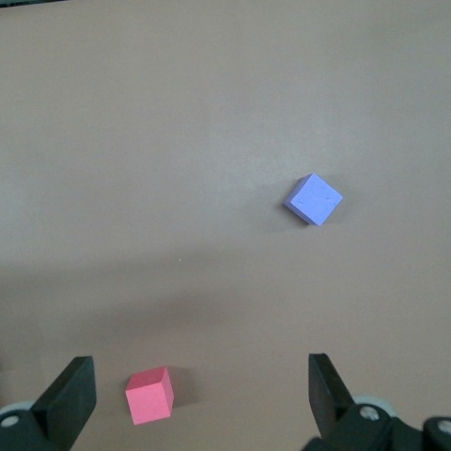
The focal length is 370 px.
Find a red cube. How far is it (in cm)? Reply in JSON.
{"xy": [149, 395], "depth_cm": 57.5}
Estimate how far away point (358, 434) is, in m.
0.10
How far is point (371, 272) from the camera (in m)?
0.63
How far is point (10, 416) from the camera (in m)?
0.10
